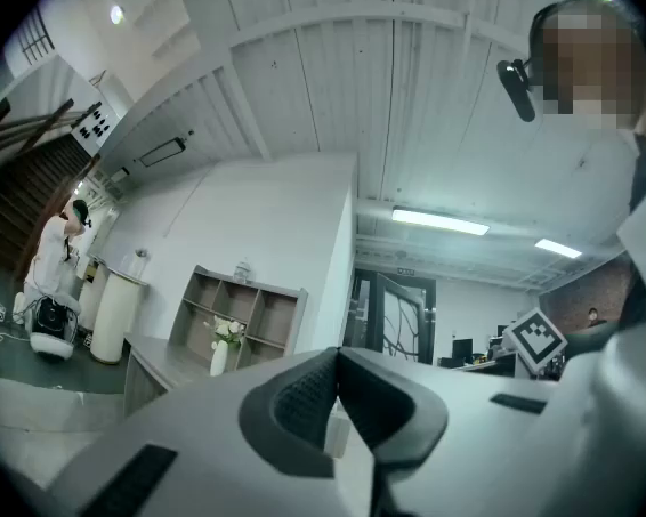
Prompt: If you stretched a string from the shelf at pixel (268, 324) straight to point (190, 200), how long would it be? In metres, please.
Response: 1.95 meters

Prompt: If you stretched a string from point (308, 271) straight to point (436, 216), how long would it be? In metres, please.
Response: 1.49 meters

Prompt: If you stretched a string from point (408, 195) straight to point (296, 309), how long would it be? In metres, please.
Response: 1.97 meters

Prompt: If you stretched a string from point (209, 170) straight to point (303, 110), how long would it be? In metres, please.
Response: 1.61 meters

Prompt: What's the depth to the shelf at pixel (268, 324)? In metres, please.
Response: 1.00 meters

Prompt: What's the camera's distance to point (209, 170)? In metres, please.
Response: 2.09 meters

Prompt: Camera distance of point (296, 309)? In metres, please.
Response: 0.88 meters

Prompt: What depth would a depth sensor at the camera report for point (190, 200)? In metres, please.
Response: 1.83 meters

